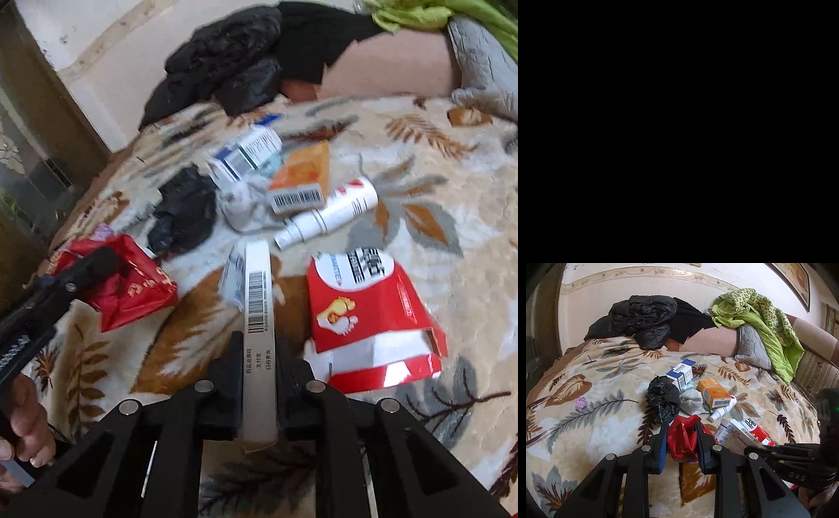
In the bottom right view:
the small purple wad at (x=580, y=403) observed depth	19.2cm.
measured depth of the green cloth at (x=761, y=320)	61.3cm.
the blue-and-white carton at (x=682, y=375) farther than the grey-white wad at (x=692, y=400) by	4.6cm.
the white spray bottle at (x=723, y=409) depth (from camera)	26.0cm.
viewer distance to the black jacket at (x=643, y=320)	48.6cm.
